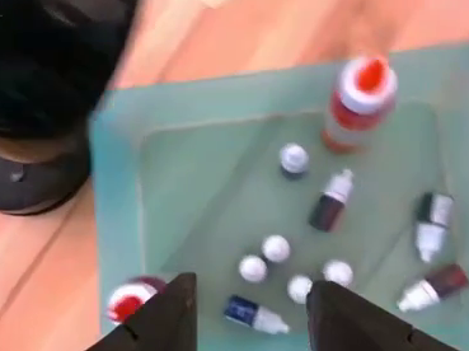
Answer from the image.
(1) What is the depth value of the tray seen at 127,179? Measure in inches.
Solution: 13.3
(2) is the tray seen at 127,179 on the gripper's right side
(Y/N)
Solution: N.
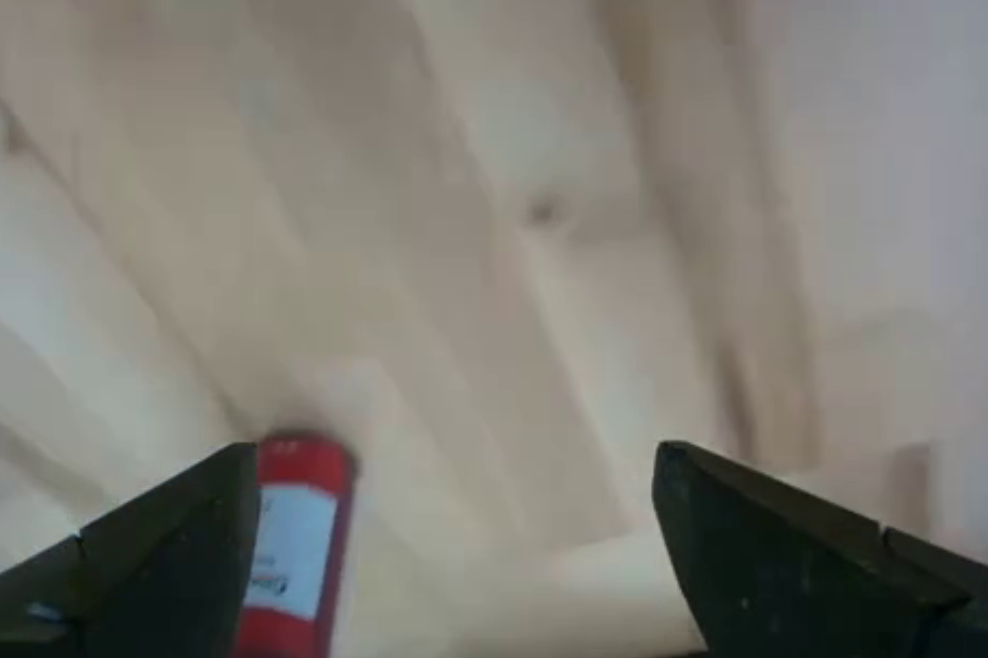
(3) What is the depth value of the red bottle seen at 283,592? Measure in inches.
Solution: 6.8
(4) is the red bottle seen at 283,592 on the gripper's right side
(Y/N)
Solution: N.
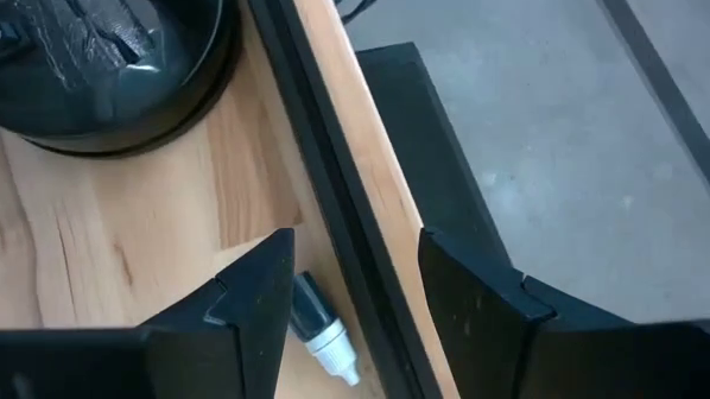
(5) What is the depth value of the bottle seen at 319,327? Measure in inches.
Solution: 6.2
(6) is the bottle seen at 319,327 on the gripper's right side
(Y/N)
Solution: N.
